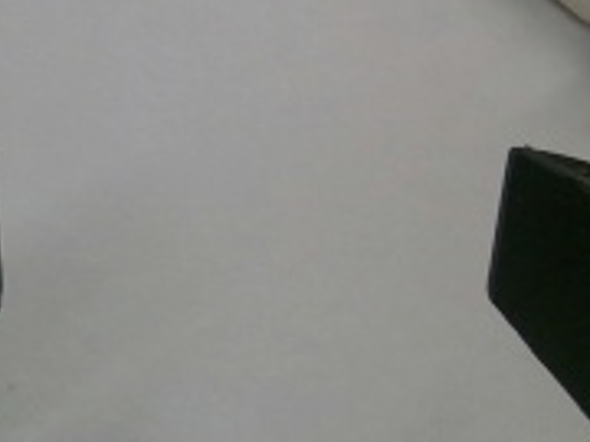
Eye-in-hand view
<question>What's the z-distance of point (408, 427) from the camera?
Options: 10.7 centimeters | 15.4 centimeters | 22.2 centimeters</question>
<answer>22.2 centimeters</answer>
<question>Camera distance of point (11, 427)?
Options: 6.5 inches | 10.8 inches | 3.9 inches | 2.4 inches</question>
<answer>6.5 inches</answer>
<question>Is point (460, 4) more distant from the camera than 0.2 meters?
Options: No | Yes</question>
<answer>Yes</answer>
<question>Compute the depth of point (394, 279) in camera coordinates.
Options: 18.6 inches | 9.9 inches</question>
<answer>9.9 inches</answer>
